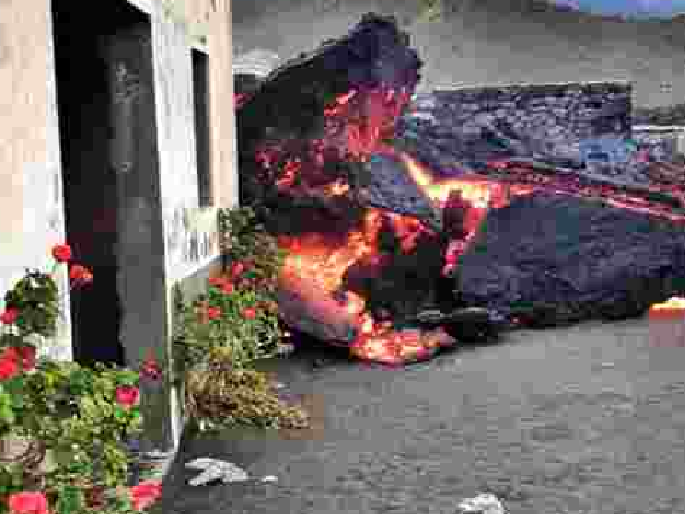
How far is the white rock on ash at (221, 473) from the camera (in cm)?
584.0
